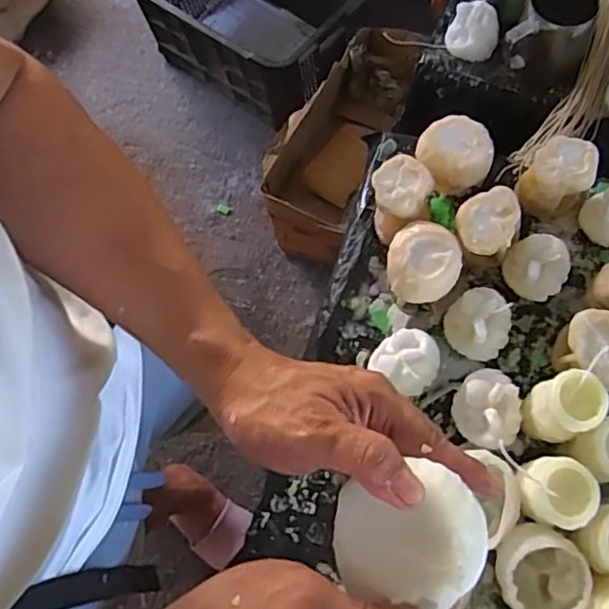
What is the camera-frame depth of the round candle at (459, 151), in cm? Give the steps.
Edges: (454, 115), (454, 196)
Real size across the line of sight ≈ 9.1 cm
Apparent size = 196 − 115 = 81 px
Focal length ≈ 610 px
Distance = focal length × real size ÷ apparent size = 610 × 9.1 ÷ 81 = 68.5 cm
